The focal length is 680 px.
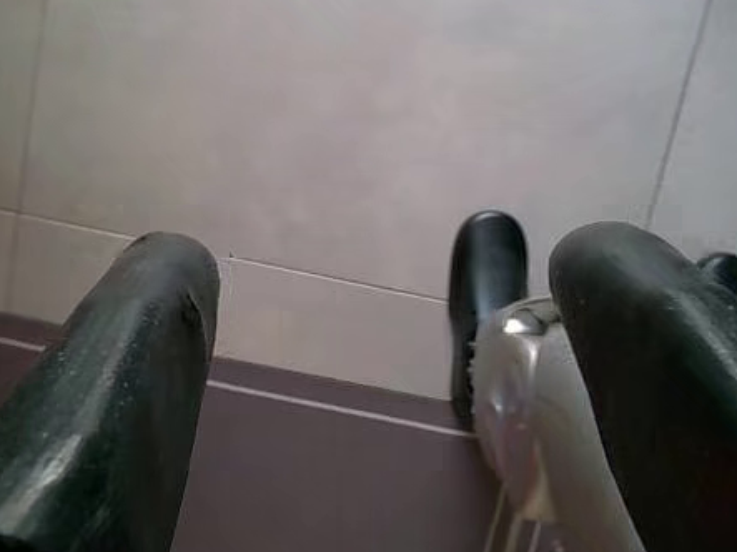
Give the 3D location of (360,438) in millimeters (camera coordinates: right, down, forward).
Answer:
(-9, 159, 678)

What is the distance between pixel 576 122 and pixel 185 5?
37.6cm

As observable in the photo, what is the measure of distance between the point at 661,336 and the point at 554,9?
59.5cm

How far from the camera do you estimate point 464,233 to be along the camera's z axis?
64.0cm

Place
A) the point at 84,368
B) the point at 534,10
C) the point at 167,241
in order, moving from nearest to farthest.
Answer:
the point at 84,368, the point at 167,241, the point at 534,10

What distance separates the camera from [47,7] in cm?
59.8

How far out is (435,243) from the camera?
64.7 centimetres

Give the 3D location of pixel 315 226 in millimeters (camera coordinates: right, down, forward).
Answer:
(-50, -47, 635)

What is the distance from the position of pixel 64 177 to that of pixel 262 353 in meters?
0.256

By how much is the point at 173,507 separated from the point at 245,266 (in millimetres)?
578

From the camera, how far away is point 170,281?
79 millimetres

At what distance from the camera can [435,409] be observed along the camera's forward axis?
67.0cm

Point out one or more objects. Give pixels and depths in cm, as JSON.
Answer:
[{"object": "tiled floor", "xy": [353, 32], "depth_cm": 60.1}]

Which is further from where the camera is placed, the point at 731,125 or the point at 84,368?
the point at 731,125

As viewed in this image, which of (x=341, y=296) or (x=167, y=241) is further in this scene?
(x=341, y=296)

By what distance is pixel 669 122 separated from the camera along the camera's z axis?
625mm

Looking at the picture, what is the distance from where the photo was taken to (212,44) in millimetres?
602

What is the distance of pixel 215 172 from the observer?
623 mm
